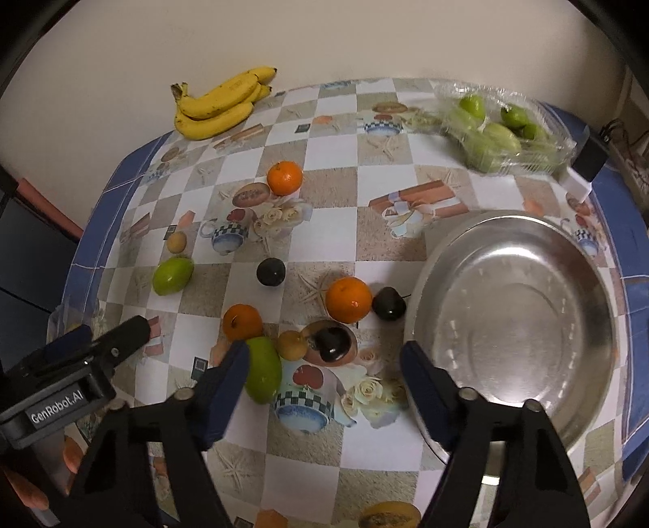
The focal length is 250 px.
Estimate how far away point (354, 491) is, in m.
0.152
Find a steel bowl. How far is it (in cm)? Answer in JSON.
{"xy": [510, 308], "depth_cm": 17.7}
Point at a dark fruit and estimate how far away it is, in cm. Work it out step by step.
Position in the image: (271, 270)
Endpoints: (256, 272), (285, 272)
Apparent size = 285 - 256 = 29 px
Physical size ≈ 2.7 cm
Distance from the camera = focal length * physical size / apparent size = 250 * 2.7 / 29 = 23.3 cm
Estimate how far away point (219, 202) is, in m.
0.301
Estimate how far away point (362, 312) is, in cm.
18.7
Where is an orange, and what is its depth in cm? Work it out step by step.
Position in the image: (348, 301)
Endpoints: (327, 310), (369, 289)
Apparent size = sqrt((369 - 327)^2 + (310 - 289)^2) = 47 px
Physical size ≈ 3.6 cm
Distance from the camera = focal length * physical size / apparent size = 250 * 3.6 / 47 = 19.1 cm
